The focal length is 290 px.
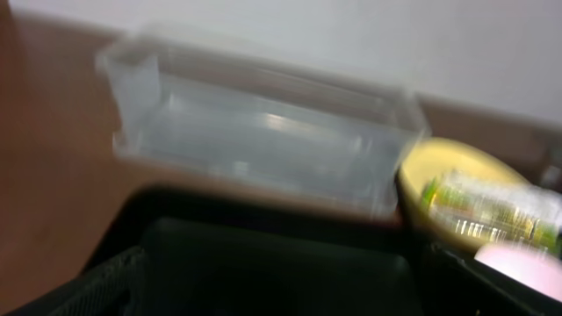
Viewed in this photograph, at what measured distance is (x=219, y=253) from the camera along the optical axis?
9.63 inches

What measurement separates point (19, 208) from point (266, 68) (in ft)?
1.383

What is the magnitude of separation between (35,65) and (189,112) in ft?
0.833

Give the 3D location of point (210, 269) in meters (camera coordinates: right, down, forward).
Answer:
(-0.059, 0.091, 0.232)

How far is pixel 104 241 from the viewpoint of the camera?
0.660 feet

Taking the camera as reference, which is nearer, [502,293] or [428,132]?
[502,293]

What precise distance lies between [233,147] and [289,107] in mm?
138

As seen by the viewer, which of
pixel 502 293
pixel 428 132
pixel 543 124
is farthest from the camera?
pixel 543 124

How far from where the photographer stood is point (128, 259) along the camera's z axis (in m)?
0.083

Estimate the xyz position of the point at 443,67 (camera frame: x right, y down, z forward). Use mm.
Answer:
(314, -180, 555)

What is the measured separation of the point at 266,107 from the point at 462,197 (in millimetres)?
292

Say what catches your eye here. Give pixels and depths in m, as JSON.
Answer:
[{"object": "tub", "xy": [262, 140], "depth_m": 0.376}]

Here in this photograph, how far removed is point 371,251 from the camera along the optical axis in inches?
10.75

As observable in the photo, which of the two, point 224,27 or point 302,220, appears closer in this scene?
point 302,220

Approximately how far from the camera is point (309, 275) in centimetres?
24.5

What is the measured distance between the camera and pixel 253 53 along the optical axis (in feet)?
1.853

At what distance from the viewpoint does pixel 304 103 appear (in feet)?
1.535

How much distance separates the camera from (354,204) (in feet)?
1.046
